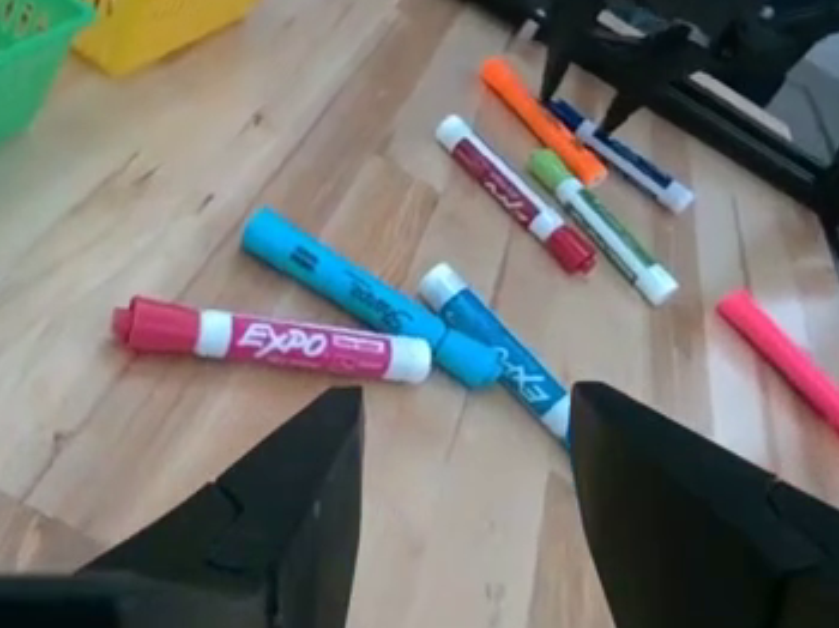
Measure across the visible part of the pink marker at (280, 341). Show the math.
Physical size ~ 12.0 cm
Edges: (112, 321), (429, 359)
Size in pixels = sqrt((429 - 112)**2 + (359 - 321)**2) = 319 px
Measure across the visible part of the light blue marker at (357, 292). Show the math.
Physical size ~ 12.3 cm
Edges: (247, 223), (496, 380)
Size in pixels = sqrt((496 - 247)**2 + (380 - 223)**2) = 294 px
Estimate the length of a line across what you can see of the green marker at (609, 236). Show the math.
Physical size ~ 12.1 cm
Edges: (532, 155), (668, 297)
Size in pixels = sqrt((668 - 532)**2 + (297 - 155)**2) = 197 px
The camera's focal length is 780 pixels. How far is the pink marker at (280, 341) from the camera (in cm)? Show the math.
Depth = focal length * physical size / size in pixels = 780 * 12.0 / 319 = 29.3 cm
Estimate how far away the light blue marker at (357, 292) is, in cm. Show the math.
Depth = focal length * physical size / size in pixels = 780 * 12.3 / 294 = 32.6 cm
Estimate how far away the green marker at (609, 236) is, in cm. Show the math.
Depth = focal length * physical size / size in pixels = 780 * 12.1 / 197 = 47.9 cm
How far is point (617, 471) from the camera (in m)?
0.089
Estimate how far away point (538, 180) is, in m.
0.488
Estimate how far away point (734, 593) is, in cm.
6.5
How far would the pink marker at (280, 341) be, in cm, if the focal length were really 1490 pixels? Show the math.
Depth = focal length * physical size / size in pixels = 1490 * 12.0 / 319 = 56.1 cm
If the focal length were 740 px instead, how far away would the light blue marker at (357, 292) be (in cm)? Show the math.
Depth = focal length * physical size / size in pixels = 740 * 12.3 / 294 = 31.0 cm
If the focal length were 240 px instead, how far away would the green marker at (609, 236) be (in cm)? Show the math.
Depth = focal length * physical size / size in pixels = 240 * 12.1 / 197 = 14.7 cm
